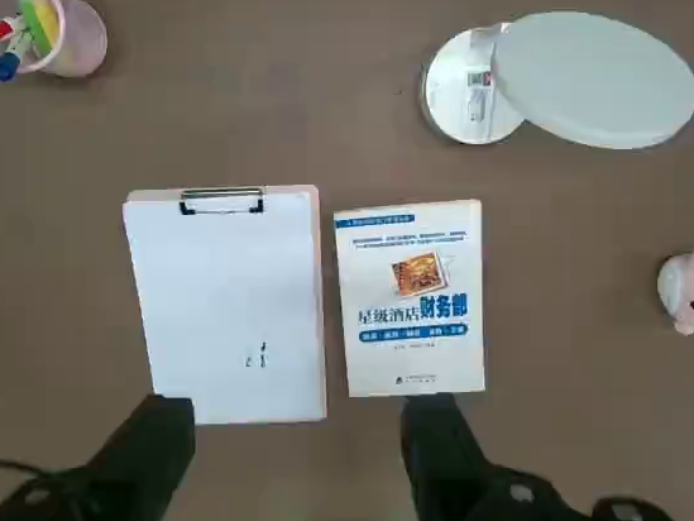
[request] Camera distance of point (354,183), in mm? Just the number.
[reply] 565
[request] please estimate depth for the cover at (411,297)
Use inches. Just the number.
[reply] 23.3
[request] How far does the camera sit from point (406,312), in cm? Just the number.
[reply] 59.7
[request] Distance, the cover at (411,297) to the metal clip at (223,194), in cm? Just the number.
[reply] 25.4
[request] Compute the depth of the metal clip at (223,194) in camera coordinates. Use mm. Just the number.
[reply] 559
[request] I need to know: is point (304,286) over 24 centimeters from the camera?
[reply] yes
